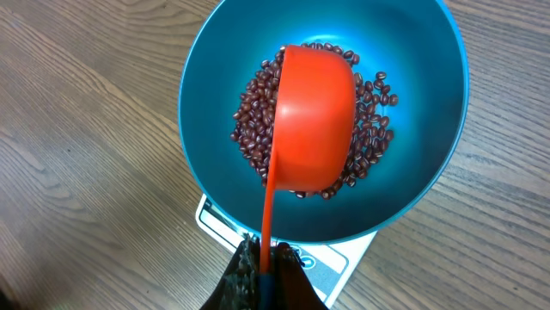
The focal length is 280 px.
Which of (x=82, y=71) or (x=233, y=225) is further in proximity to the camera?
(x=82, y=71)

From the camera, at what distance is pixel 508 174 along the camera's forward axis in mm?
203

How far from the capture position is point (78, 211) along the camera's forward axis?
37.0 cm

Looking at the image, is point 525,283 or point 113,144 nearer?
point 525,283

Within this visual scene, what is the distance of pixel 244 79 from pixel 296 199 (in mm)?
105

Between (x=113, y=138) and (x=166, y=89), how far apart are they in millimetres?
100

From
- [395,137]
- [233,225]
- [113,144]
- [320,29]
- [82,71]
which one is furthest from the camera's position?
[82,71]

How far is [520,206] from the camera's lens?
200mm

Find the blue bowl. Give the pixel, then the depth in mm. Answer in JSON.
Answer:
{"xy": [430, 77], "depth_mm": 160}

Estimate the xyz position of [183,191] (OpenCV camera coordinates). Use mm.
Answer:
(-99, 42, 309)

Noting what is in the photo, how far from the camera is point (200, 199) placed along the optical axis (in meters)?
0.30

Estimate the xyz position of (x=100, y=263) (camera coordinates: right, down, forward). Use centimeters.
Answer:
(-21.9, 14.0, 35.0)

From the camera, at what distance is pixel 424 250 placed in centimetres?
22.1

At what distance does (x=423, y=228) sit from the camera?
0.727 feet

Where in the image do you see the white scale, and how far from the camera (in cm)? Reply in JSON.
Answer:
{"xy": [345, 257], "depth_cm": 22.3}

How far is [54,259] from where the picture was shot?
0.38 m

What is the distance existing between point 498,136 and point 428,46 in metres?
0.11

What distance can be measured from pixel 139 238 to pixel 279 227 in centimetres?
23.2

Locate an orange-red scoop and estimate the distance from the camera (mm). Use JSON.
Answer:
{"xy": [314, 120], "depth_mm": 108}

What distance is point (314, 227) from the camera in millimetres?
171
